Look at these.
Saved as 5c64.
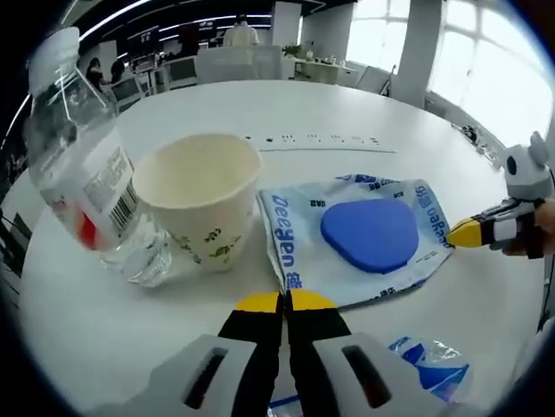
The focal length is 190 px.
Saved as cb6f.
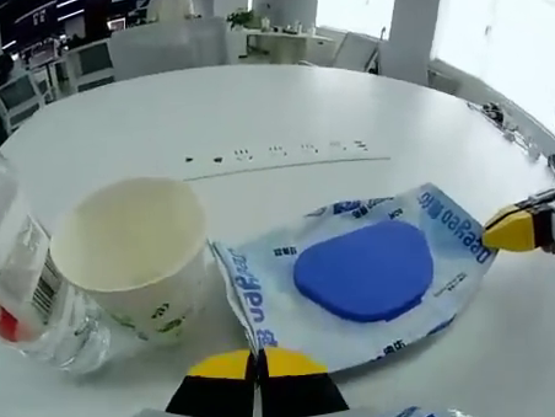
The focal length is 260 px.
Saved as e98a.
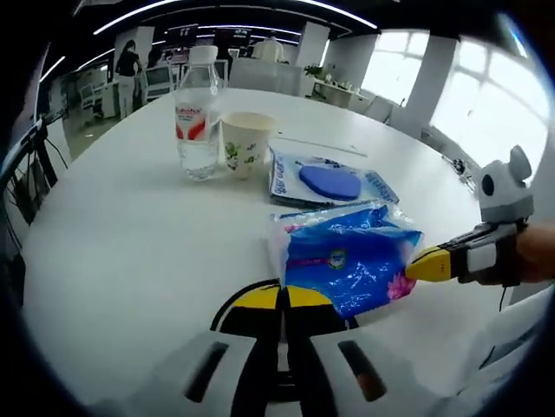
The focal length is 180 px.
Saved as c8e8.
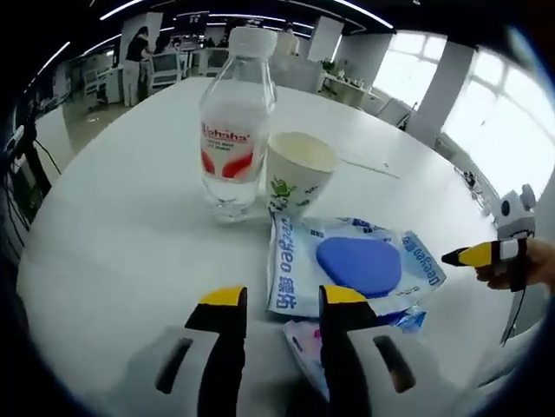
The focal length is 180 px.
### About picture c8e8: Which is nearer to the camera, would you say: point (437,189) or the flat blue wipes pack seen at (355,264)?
flat blue wipes pack seen at (355,264)

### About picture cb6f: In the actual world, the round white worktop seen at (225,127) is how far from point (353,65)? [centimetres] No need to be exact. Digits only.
155

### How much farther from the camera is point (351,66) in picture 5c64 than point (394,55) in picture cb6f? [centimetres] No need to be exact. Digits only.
170

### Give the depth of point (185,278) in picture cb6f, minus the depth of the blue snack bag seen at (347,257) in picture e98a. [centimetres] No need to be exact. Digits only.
-4

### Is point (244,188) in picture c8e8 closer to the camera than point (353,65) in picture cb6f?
yes

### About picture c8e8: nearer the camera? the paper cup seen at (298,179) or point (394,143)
paper cup seen at (298,179)

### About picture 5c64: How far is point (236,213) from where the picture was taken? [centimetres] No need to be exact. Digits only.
9

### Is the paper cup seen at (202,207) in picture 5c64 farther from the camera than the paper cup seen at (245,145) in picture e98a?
no

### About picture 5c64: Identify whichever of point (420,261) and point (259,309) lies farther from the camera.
point (420,261)

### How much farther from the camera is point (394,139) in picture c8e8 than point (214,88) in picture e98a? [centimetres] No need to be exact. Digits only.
46

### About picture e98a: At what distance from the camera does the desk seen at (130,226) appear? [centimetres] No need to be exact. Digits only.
16

